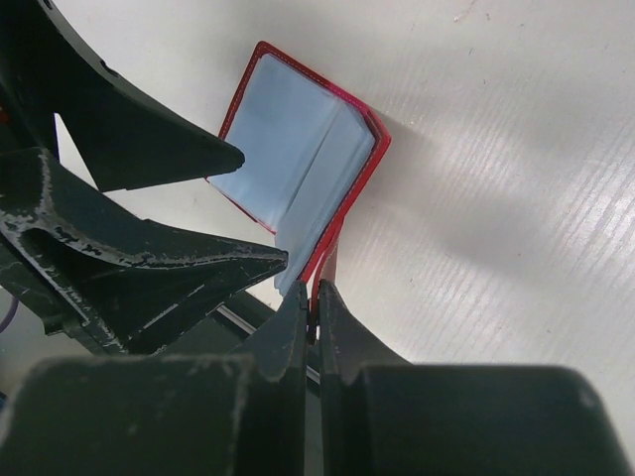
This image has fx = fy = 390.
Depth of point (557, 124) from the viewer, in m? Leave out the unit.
0.178
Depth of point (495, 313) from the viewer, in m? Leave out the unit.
0.206
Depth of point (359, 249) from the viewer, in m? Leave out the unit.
0.238
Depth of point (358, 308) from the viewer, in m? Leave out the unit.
0.247
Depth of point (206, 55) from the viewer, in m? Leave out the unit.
0.268
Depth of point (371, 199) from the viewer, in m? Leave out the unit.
0.228
